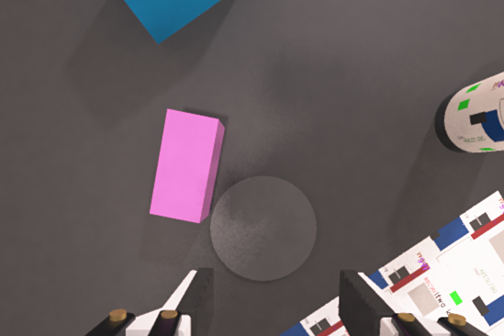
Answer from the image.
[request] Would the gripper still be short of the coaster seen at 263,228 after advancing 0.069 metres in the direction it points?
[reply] yes
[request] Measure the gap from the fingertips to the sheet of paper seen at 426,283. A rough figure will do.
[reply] 0.21 metres
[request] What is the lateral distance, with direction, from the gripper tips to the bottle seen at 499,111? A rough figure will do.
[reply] right 0.15 metres
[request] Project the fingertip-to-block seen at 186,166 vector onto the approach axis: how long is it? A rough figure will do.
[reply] 0.10 metres
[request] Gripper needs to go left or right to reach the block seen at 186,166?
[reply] left
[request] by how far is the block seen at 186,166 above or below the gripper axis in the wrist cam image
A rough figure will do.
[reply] up 0.06 metres
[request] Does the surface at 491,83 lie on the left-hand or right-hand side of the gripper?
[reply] right
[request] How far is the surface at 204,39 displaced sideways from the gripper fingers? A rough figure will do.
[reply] left 0.05 metres
